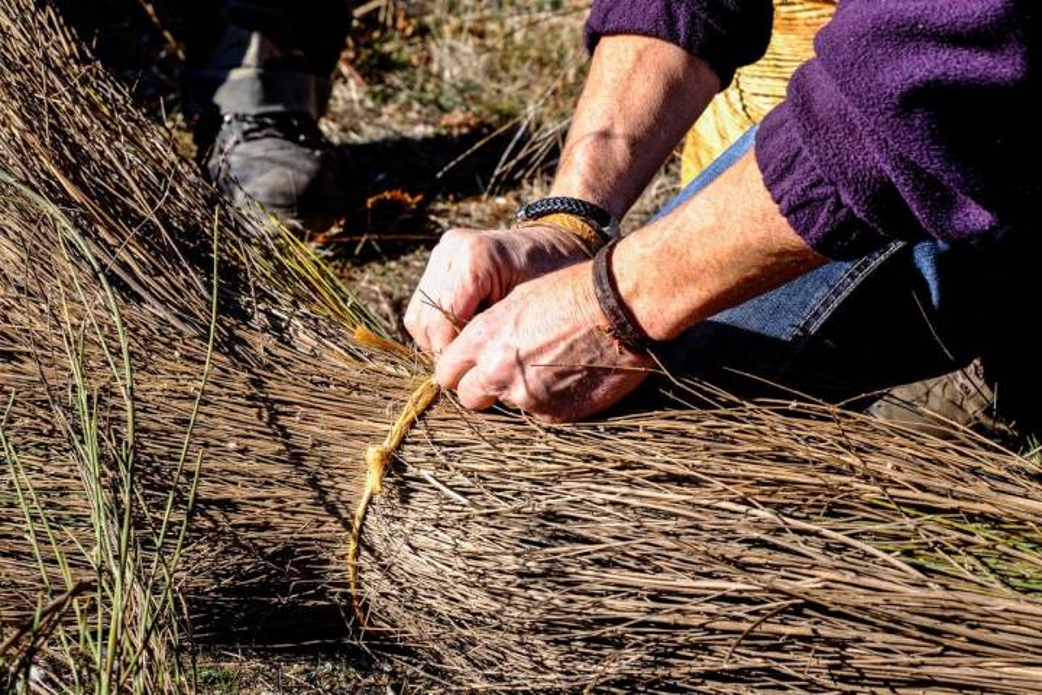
Q: how far is the hiking boot at pixel column 944, row 404 from the leather bracelet at pixel column 618, row 306 in real life
Report lengths in cm. Number only.
A: 41
Q: I'd like to know which is nearer the camera: the hiking boot at pixel column 944, row 404 or the leather bracelet at pixel column 618, row 306.
A: leather bracelet
